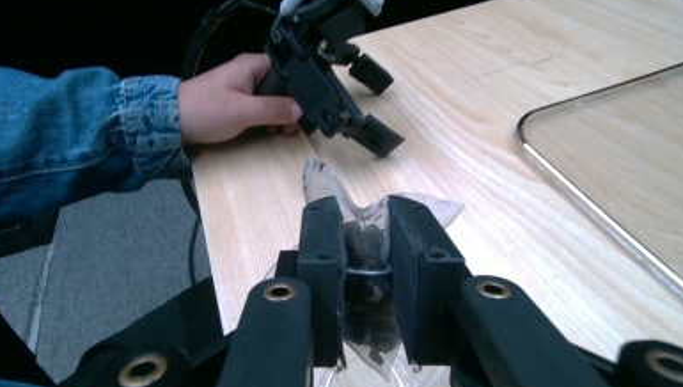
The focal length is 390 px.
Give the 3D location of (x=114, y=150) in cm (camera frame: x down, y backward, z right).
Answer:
(-3.4, -29.4, -17.7)

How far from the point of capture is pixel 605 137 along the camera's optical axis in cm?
31.5

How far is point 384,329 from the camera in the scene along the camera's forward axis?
10.6cm

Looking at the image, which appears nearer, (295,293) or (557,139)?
(295,293)

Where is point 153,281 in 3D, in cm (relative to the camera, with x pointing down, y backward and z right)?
(23.8, -102.2, -51.0)

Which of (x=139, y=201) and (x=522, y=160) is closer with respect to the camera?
(x=522, y=160)

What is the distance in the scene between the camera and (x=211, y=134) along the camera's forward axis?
1.012ft

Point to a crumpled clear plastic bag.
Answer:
(369, 221)

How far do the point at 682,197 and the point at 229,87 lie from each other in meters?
0.333

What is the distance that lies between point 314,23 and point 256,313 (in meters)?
0.256

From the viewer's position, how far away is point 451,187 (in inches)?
11.55

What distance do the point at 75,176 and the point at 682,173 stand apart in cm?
44.7

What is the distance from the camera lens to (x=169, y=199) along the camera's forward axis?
1.236 metres

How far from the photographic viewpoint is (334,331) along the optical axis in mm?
77

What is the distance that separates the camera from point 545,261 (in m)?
0.242

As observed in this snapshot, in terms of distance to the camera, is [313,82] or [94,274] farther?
[94,274]

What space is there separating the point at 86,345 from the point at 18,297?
0.977ft

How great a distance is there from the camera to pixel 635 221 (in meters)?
0.258
